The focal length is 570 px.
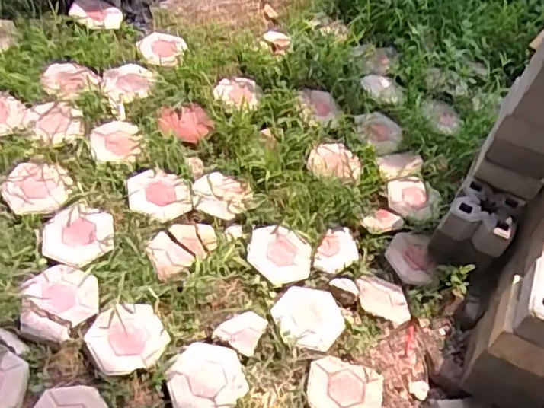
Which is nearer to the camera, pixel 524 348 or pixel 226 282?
pixel 524 348

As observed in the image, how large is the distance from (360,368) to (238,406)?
34.8 centimetres

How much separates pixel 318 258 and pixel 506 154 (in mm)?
659

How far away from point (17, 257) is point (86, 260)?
7.35 inches

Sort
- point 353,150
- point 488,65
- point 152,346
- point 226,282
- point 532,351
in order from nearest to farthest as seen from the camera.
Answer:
1. point 532,351
2. point 152,346
3. point 226,282
4. point 353,150
5. point 488,65

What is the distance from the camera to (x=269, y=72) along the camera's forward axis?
7.053 feet

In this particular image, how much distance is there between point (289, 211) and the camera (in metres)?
1.822

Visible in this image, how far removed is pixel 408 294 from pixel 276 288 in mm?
412

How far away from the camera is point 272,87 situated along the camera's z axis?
2.115 m

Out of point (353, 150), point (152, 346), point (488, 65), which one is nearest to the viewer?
point (152, 346)

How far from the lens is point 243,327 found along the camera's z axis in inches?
63.12

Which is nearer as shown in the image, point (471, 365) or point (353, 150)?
point (471, 365)

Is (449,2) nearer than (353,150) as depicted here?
No

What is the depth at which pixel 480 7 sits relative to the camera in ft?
8.186

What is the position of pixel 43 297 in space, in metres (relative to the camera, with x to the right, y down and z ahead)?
(-0.615, 0.252, 1.533)

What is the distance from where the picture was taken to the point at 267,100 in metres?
2.065

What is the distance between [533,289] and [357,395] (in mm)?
519

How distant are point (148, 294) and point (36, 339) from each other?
30.7 cm

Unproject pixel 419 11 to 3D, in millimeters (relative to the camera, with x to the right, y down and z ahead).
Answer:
(614, -801, 2367)

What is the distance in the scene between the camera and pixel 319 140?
199.0 cm

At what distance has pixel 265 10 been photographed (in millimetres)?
2494

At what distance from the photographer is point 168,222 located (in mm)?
1747

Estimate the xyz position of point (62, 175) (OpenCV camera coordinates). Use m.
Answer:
(-0.649, -0.089, 1.765)
